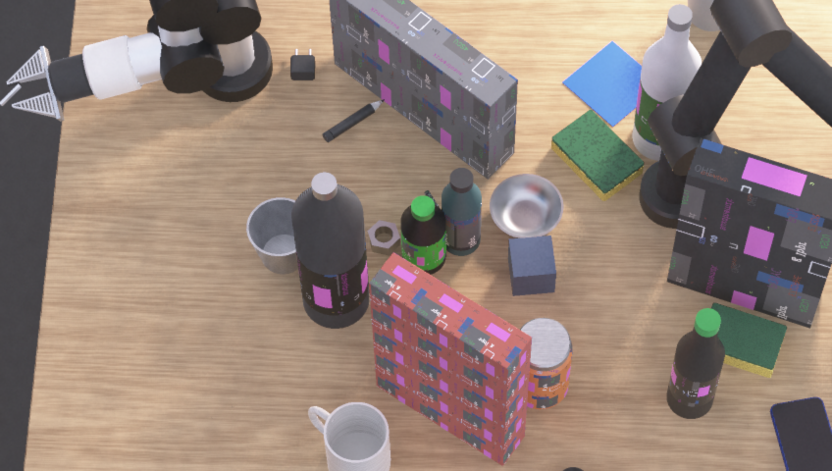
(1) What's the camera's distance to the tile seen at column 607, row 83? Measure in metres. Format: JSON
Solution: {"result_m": 3.07}
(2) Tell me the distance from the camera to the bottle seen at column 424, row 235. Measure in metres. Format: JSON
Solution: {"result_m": 2.85}
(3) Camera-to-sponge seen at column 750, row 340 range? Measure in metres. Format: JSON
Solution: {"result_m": 2.85}
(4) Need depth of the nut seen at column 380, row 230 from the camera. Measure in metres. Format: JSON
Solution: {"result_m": 2.96}
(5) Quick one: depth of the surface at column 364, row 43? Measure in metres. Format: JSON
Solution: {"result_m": 2.97}
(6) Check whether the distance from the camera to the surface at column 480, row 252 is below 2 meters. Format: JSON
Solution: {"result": false}
